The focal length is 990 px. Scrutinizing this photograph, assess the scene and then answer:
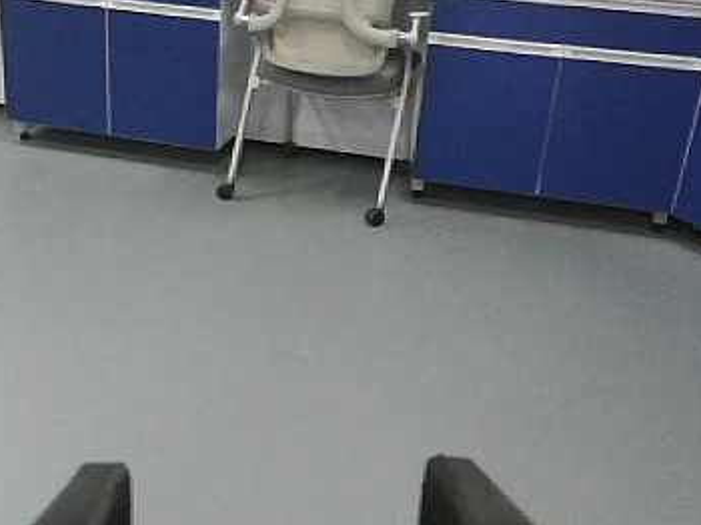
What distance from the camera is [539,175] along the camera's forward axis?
10.192 feet

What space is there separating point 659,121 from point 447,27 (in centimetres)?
67.0

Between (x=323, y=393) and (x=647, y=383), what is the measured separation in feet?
2.391

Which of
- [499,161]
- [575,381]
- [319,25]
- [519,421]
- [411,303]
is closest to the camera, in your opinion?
[519,421]

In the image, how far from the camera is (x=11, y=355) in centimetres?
212.0

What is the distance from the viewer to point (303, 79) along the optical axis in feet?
9.795

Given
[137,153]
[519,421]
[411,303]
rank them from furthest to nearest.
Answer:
[137,153] → [411,303] → [519,421]

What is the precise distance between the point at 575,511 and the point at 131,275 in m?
1.290

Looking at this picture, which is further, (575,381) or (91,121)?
(91,121)

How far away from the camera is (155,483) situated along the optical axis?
1.759 meters

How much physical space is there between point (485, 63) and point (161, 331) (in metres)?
1.338

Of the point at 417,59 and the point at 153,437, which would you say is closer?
the point at 153,437

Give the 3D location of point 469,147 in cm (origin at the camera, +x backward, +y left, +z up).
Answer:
(-311.7, -36.4, 35.5)

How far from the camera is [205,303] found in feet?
7.969

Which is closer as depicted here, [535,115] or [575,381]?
[575,381]

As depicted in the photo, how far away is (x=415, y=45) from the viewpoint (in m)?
2.895

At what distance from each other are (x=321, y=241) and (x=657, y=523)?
1.339 meters

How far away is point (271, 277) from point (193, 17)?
101.8cm

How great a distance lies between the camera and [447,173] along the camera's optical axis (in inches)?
124.59

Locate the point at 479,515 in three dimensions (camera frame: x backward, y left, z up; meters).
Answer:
(-0.103, -0.013, -0.026)

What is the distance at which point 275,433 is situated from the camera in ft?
6.363

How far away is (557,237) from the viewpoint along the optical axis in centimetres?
301.5

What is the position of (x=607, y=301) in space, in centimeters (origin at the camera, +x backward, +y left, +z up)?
(-263.0, -66.0, -10.2)
